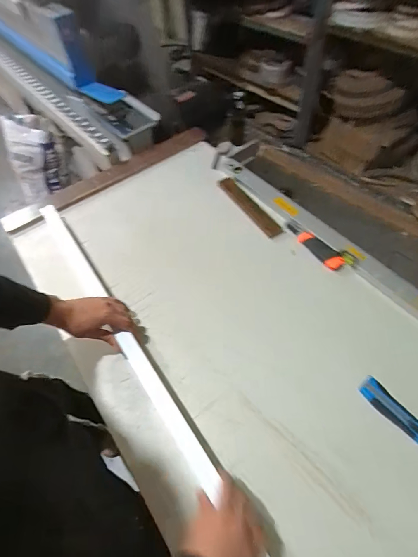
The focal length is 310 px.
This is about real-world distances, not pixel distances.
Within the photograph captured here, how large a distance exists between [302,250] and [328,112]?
1.628m

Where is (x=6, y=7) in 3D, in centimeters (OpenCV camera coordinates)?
(-79.7, -106.8, 121.8)

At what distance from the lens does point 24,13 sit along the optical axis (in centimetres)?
110.9

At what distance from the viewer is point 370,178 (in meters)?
1.975

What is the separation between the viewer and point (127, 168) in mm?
1022

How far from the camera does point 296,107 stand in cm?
211.0

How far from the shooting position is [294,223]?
2.630ft

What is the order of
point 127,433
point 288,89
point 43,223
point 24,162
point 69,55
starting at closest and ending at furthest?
point 127,433 → point 43,223 → point 69,55 → point 24,162 → point 288,89

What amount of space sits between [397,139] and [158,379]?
2.058m

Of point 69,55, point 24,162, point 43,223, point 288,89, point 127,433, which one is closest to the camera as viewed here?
point 127,433

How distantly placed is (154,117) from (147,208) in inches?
15.25

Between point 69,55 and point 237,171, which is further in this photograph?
point 69,55

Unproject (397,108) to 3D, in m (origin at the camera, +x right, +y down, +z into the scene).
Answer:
(1.086, -0.983, 1.783)

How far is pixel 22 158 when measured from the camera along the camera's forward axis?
1.714 meters

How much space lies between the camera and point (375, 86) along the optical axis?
179.1 cm

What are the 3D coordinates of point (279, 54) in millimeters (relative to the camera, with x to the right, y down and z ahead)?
(505, -1607, 2216)

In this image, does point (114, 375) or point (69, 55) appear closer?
point (114, 375)

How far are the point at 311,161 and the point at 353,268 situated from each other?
1555 millimetres

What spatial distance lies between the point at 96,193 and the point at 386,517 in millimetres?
981

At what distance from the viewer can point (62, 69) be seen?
1150 mm

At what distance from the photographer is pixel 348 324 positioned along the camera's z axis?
2.115 feet

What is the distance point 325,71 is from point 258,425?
205.8 cm

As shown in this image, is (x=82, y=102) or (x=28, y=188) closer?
(x=82, y=102)
